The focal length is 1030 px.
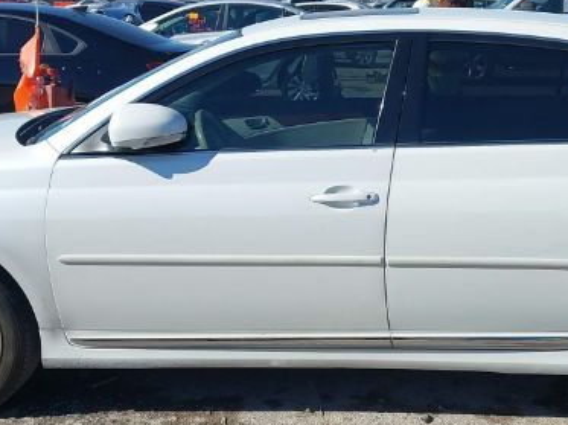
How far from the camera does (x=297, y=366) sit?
4.12 meters

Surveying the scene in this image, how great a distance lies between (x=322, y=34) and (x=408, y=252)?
97 cm

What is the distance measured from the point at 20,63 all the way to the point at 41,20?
0.74 metres

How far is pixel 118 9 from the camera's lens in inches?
1110

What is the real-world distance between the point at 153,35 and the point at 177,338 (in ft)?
16.5

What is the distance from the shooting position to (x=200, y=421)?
13.9 ft

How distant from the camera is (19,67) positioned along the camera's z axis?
27.2ft

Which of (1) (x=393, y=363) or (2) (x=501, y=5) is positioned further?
(2) (x=501, y=5)

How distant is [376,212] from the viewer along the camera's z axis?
153 inches

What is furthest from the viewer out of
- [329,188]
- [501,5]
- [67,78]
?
[501,5]

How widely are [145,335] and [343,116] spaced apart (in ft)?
3.86

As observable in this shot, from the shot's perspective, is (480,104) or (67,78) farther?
(67,78)

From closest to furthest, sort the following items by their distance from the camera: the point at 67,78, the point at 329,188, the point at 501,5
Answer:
the point at 329,188, the point at 67,78, the point at 501,5

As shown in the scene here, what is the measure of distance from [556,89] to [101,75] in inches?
189

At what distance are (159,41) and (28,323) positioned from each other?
4.65 metres

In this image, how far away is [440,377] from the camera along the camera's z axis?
465 cm

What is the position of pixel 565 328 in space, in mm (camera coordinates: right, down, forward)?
(1102, 453, 3935)

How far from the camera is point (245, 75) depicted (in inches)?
164

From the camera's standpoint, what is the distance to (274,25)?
4.39 metres

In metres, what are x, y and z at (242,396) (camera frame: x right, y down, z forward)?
(-0.17, 0.80, 4.48)

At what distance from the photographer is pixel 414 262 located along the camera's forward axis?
3.89 meters

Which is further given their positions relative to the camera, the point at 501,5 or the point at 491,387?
the point at 501,5

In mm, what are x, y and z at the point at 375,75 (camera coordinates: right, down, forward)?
(368, -550, 4103)
